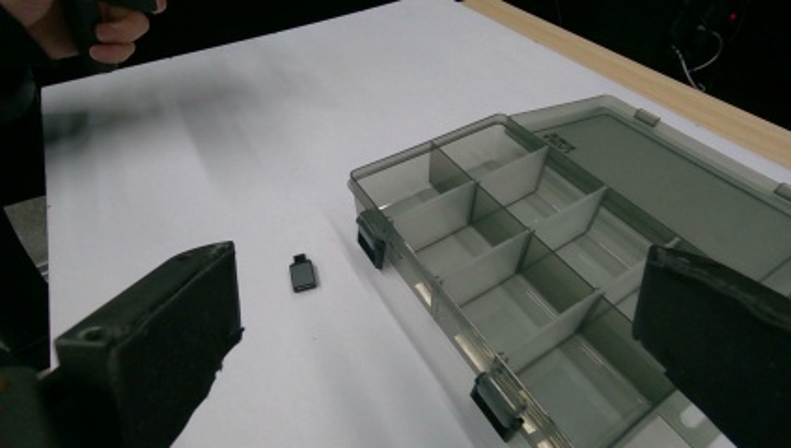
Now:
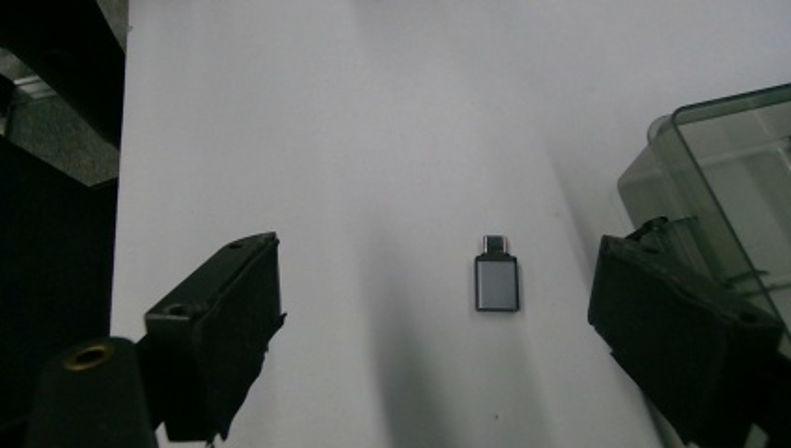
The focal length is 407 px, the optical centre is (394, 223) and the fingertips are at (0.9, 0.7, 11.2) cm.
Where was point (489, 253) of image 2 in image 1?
[296, 262]
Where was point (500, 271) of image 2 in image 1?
[303, 268]
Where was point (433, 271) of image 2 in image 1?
[268, 280]
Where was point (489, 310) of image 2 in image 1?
[302, 290]
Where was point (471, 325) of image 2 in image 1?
[293, 299]
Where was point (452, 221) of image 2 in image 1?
[275, 254]
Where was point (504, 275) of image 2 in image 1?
[305, 270]
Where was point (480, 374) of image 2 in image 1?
[302, 321]
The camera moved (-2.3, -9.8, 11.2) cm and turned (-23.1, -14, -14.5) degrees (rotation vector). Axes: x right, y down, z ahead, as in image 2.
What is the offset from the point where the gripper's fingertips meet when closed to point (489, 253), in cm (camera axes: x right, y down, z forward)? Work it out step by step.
In image 1: (296, 262)
Lens distortion: small
Corrected for the turn = (296, 262) rotated by (23.1, 14, 14.5) degrees = (410, 82)
Parallax in y = 82 - 253 = -171 px
Pixels from centre = 82 - 223 = -141 px
Depth = (focal length * move down - pixels from centre * move ahead) / parallax = (407 * (-9.8) - (-141) * 11.2) / (-171) = (-3988.6 - (-1579.2)) / (-171) = -2409.4 / (-171) = 14.1 cm
Right of the camera = (x - centre x) * depth / focal length = (489 - 394) * 14.1 / 407 = 3.3 cm
Down from the camera = (y - centre y) * depth / focal length = (253 - 223) * 14.1 / 407 = 1.0 cm
From the fingertips = (right, down, depth) - fingertips = (3.3, 1.0, 14.1) - (0.9, 0.7, 11.2) = (2.4, 0.3, 2.9) cm
Between the fingers? no
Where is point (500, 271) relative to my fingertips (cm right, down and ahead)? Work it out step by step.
In image 1: (303, 268)
Lens distortion: small
Corrected for the turn = (303, 268) rotated by (23.1, 14, 14.5) degrees = (415, 90)
Parallax in y = 90 - 271 = -181 px
Pixels from centre = 90 - 223 = -133 px
Depth = (focal length * move down - pixels from centre * move ahead) / parallax = (407 * (-9.8) - (-133) * 11.2) / (-181) = (-3988.6 - (-1489.6)) / (-181) = -2499 / (-181) = 13.8 cm
Right of the camera = (x - centre x) * depth / focal length = (500 - 394) * 13.8 / 407 = 3.6 cm
Down from the camera = (y - centre y) * depth / focal length = (271 - 223) * 13.8 / 407 = 1.6 cm
From the fingertips = (right, down, depth) - fingertips = (3.6, 1.6, 13.8) - (0.9, 0.7, 11.2) = (2.7, 0.9, 2.6) cm
Between the fingers? no
